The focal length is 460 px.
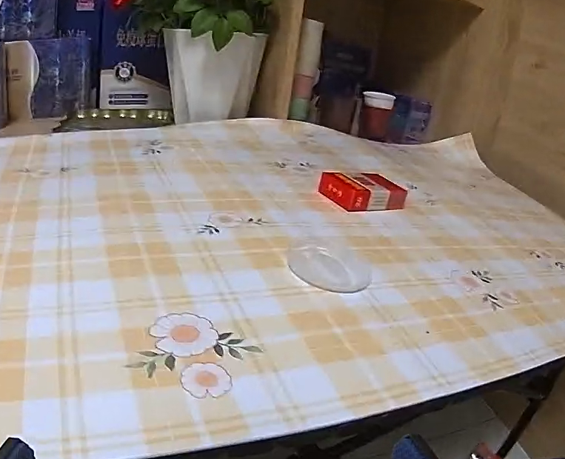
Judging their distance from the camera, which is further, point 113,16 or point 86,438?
point 113,16

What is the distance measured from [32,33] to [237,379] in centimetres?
79.2

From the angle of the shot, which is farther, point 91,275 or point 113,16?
point 113,16

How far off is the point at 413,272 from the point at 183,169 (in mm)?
284

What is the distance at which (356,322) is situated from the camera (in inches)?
11.79

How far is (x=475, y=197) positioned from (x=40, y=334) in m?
0.637

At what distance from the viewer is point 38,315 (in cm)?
24.0

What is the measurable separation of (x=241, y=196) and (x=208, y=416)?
0.289 m

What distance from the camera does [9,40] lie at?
27.32 inches

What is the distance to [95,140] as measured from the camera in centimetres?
58.7

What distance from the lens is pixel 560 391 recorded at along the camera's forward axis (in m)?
0.797

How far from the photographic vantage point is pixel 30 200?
383 mm

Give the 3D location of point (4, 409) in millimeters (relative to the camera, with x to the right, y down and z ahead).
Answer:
(-131, 82, 174)

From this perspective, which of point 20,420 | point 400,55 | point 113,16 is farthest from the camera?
point 400,55

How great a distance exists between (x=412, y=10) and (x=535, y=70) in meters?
0.332

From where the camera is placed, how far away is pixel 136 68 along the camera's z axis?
2.899 feet

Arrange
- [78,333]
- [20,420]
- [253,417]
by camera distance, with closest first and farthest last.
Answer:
1. [20,420]
2. [253,417]
3. [78,333]

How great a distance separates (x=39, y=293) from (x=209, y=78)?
1.775 ft

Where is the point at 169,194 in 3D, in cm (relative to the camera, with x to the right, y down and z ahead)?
(-11.1, -3.6, 44.2)

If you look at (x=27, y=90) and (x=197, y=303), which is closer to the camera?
(x=197, y=303)

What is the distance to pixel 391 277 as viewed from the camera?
368 mm

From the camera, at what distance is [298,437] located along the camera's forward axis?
0.673ft

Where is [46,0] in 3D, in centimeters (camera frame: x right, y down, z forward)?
(-40.8, -44.9, 69.0)
